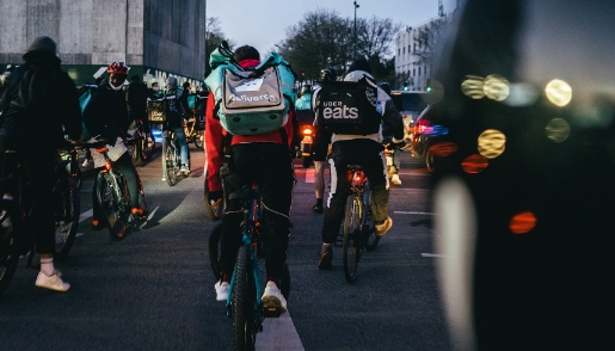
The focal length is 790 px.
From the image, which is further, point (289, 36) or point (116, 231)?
point (289, 36)

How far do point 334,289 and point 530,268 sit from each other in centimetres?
265

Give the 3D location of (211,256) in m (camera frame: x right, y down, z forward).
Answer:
(-0.65, 0.55, 5.45)

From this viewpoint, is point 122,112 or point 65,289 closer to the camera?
point 65,289

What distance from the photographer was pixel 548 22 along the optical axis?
324 cm

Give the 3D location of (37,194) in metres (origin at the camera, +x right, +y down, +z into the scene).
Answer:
(-2.01, 0.14, 5.96)

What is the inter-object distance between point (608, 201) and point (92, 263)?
204 inches

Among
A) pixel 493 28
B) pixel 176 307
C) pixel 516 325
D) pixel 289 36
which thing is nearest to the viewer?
pixel 493 28

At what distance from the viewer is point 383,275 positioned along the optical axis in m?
6.81

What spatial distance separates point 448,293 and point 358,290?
697mm

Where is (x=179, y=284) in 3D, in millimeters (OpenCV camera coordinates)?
(-1008, 862, 6283)

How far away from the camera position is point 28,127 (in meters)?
5.83

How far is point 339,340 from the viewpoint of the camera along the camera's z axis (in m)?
4.79

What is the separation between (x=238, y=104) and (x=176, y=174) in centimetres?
965

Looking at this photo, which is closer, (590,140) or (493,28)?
(590,140)

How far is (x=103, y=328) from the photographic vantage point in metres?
5.02

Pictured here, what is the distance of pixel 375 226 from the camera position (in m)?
7.11

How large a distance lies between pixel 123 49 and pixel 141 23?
155cm

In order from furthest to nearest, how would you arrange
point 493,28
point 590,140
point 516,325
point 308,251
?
1. point 308,251
2. point 516,325
3. point 493,28
4. point 590,140

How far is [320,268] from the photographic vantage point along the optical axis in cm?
696

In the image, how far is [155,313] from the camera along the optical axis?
5409mm

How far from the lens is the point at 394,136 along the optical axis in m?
7.09

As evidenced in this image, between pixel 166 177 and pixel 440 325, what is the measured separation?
8.86 m
